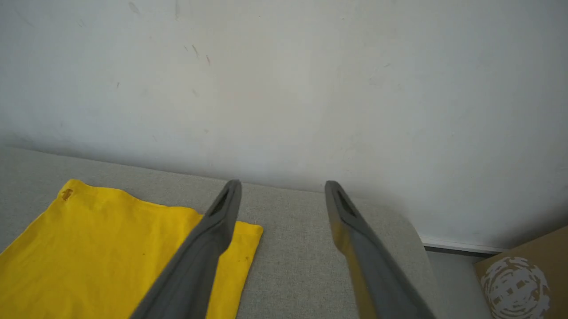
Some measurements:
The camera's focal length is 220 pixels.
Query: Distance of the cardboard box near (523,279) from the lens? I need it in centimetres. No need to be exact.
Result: 56 cm.
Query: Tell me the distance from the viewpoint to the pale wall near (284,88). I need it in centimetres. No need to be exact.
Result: 36 cm.
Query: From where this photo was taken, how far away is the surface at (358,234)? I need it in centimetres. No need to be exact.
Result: 8 cm.
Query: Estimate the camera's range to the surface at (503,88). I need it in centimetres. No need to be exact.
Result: 32 cm.
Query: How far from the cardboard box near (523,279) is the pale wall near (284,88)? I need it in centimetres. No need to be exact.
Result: 83 cm.
